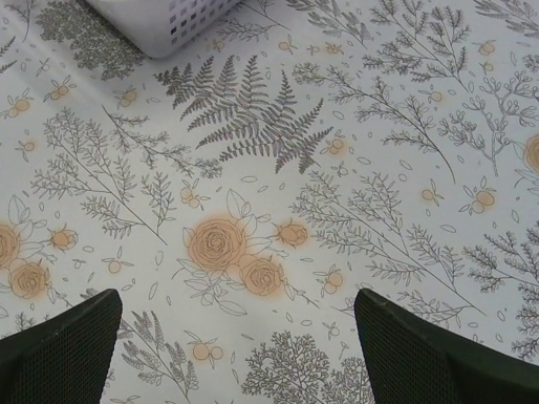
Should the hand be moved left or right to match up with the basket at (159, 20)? left
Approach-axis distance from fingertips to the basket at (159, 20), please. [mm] 241
